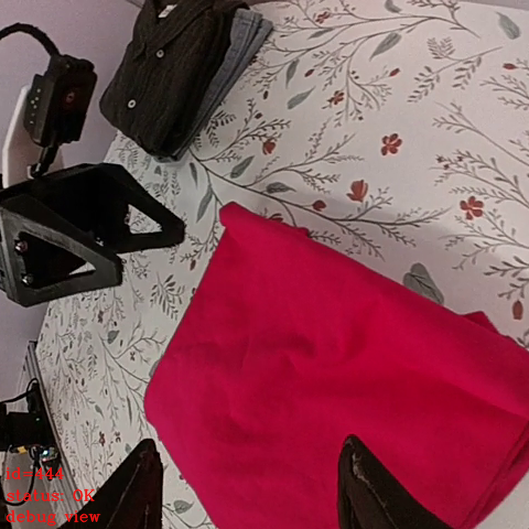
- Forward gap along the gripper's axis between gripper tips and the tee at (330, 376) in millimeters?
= 90
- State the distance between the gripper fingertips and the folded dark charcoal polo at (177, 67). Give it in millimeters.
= 400
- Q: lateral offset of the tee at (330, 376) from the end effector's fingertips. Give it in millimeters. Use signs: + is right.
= +47
